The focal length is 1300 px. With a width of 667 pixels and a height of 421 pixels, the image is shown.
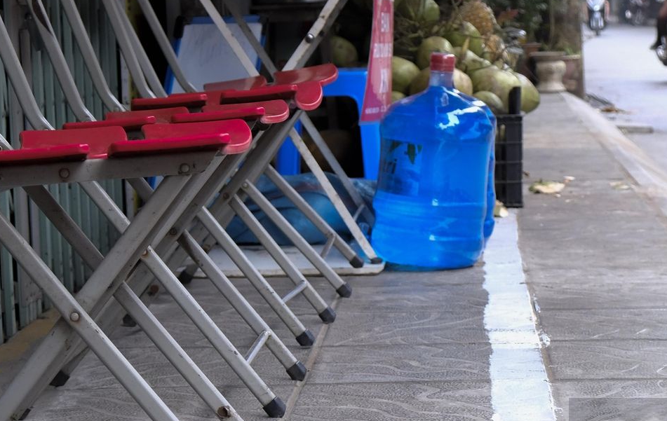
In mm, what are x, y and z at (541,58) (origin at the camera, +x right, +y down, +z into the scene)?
(2149, -1573, 13259)

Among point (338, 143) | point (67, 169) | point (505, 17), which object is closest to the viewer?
point (67, 169)

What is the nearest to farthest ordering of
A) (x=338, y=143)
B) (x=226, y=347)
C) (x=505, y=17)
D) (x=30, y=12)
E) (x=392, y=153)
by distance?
(x=226, y=347) < (x=30, y=12) < (x=392, y=153) < (x=338, y=143) < (x=505, y=17)

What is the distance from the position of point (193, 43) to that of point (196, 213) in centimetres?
215

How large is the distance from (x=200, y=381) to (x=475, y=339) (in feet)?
4.58

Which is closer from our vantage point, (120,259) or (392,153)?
(120,259)

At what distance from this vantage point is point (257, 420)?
312 centimetres

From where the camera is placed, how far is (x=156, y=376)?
3516mm

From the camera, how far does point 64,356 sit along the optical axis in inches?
101

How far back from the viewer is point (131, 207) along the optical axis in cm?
499

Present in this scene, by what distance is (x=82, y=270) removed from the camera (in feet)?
14.5

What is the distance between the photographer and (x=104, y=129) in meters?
2.95

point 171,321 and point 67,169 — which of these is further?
point 171,321

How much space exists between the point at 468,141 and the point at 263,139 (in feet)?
5.29

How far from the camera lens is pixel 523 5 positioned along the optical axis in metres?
13.3

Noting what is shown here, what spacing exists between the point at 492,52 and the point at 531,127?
3.32 metres

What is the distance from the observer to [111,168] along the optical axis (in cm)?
246

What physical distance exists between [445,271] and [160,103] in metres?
1.64

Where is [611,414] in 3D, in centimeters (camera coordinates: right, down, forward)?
(66, 48, 306)

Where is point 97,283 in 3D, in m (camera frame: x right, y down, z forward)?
(-0.45, 0.14, 2.52)

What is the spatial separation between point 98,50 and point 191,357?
136 cm

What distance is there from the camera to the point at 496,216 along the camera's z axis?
5.99 m

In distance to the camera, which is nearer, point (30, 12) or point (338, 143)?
point (30, 12)
